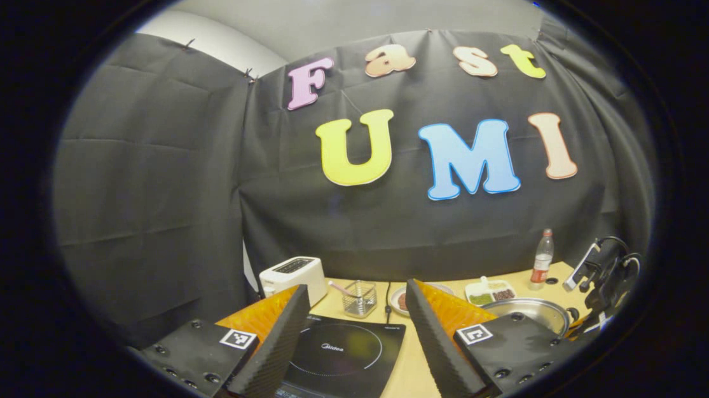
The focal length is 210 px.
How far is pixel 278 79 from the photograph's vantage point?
3.457ft

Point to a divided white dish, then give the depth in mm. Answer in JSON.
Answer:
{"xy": [491, 292], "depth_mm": 483}

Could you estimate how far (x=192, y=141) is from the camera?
0.768 metres

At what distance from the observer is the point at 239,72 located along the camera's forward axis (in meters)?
1.039

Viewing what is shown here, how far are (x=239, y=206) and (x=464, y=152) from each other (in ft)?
3.725

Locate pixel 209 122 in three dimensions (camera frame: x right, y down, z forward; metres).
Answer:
(-0.820, -0.491, 0.859)

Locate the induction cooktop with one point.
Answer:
[338, 362]

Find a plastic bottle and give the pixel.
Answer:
[542,259]

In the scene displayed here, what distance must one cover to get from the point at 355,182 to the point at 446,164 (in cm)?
37.0

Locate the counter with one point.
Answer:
(410, 384)

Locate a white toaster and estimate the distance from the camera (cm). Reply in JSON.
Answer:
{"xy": [291, 277], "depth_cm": 55.7}

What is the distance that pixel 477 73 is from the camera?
24.87 inches

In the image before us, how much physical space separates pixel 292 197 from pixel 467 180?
2.471 feet

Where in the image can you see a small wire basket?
[360, 299]

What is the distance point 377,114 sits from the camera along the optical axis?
0.798 metres

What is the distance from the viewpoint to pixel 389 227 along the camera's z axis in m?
0.777

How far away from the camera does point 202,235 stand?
777 millimetres

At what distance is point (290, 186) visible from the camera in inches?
36.46

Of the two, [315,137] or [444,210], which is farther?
[315,137]

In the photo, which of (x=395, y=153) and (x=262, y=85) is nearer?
(x=395, y=153)

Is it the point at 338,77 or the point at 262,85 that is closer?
the point at 338,77

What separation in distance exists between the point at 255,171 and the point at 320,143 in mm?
417

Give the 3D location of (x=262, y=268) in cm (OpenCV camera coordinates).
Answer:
(-52.6, 45.2, 101.7)
